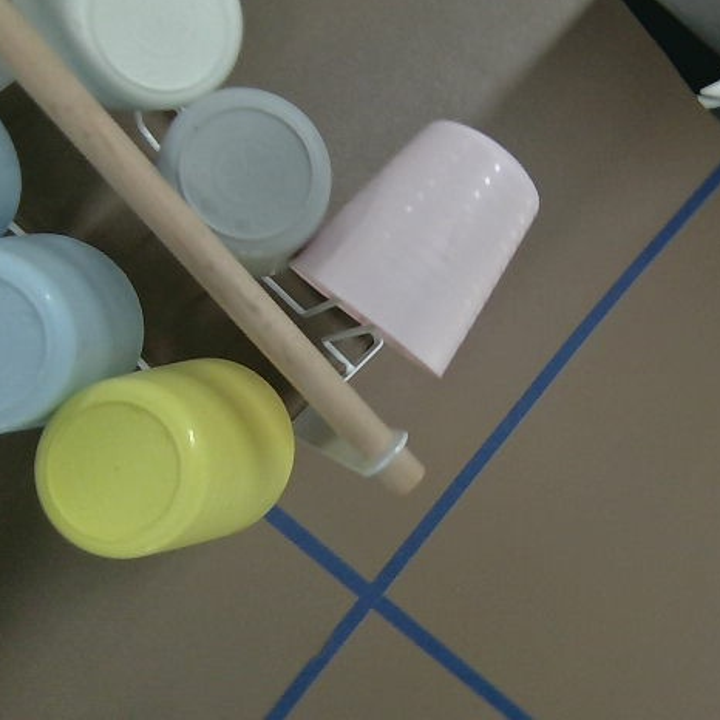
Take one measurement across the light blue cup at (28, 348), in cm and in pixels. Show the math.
True span ≈ 6.2 cm
Opposite edges: (28, 237), (28, 427)
Span in pixels = 427 - 237 = 190 px
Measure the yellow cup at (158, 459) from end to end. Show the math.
True span ≈ 9.7 cm
Opposite edges: (37, 489), (291, 428)
Span in pixels = sqrt((291 - 37)^2 + (489 - 428)^2) = 261 px
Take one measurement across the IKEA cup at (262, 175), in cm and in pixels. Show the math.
True span ≈ 5.6 cm
Opposite edges: (196, 102), (313, 232)
Span in pixels = sqrt((313 - 196)^2 + (232 - 102)^2) = 175 px
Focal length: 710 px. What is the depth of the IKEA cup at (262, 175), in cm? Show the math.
Distance from the camera = focal length * true span / span in pixels = 710 * 5.6 / 175 = 22.7 cm
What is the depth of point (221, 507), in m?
0.24
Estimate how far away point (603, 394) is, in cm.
46.8
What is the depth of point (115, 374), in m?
0.26
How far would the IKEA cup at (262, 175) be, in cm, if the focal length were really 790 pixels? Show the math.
Distance from the camera = focal length * true span / span in pixels = 790 * 5.6 / 175 = 25.3 cm
